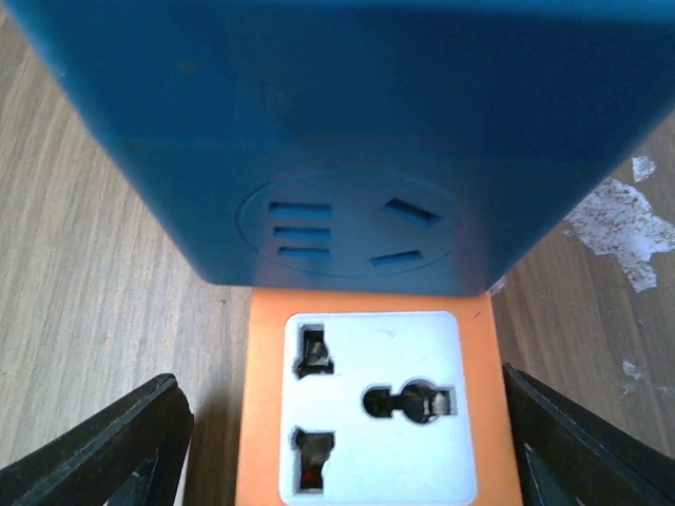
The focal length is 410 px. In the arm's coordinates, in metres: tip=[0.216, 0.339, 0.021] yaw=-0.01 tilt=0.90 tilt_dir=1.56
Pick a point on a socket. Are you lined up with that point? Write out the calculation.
Socket: pixel (375, 426)
Spot straight below the gripper: (341, 396)
Error right in the image: about 0.006 m
Error up in the image: about -0.007 m
Image right, in the arm's axes = (cos(yaw), sin(yaw)) = (cos(-0.01), sin(-0.01)) = (1.000, -0.010)
Image up, in the arm's axes = (-sin(yaw), cos(yaw)) = (0.010, 1.000)
Move = error right * image right + error up * image up = 0.006 * (1.000, -0.010) + (-0.007) * (0.010, 1.000) = (0.006, -0.007) m
Target = tip + move = (0.216, 0.339) + (0.006, -0.007) = (0.222, 0.332) m
Distance to move = sqrt(0.006^2 + (-0.007)^2) = 0.009 m
Lined up (within 0.02 m)? 0.009 < 0.02, so yes
